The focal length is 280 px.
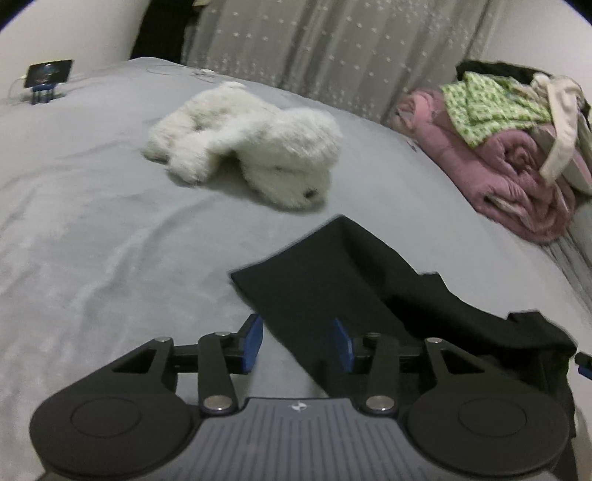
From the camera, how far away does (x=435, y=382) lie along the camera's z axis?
0.218ft

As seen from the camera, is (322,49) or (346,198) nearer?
(346,198)

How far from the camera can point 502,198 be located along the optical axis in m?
0.68

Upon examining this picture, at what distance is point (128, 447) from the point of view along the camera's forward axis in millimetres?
37

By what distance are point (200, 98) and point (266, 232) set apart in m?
0.27

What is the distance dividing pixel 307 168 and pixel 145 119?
13.81 inches

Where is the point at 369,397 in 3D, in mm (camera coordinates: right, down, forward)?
(17, 37, 62)

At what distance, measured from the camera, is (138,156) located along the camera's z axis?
1.019ft

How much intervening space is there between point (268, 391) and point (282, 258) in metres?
0.12

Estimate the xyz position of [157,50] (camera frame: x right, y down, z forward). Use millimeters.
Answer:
(-1163, -1647, 1539)

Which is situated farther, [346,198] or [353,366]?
[346,198]

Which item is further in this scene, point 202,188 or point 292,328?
point 202,188

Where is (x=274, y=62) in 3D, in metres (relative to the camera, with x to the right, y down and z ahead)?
(-0.213, -1.560, 1.847)

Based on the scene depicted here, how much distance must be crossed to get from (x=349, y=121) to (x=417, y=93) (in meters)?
1.33

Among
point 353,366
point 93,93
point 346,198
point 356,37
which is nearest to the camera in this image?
point 353,366

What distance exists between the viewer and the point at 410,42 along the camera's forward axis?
5.388 ft

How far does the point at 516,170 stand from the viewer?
658 mm

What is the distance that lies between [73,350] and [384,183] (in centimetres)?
56.0

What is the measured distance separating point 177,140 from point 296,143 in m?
0.16

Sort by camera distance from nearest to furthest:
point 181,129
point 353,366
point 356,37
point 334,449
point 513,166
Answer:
point 334,449 → point 353,366 → point 181,129 → point 513,166 → point 356,37

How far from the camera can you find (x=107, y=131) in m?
0.34

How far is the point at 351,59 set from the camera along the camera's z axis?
5.933 ft

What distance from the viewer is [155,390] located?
5.9 centimetres
